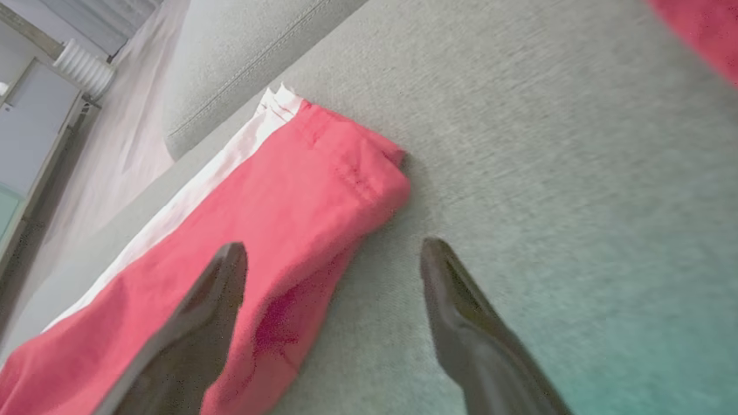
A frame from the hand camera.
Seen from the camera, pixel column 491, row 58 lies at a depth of 18 cm.
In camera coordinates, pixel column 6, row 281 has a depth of 210 cm.
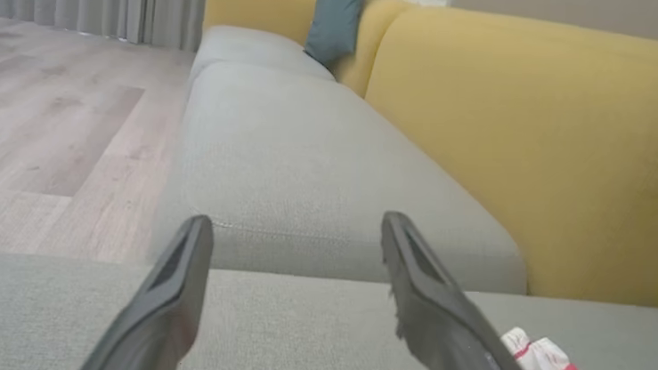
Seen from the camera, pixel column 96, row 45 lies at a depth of 280 cm.
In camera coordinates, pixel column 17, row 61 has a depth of 207 cm.
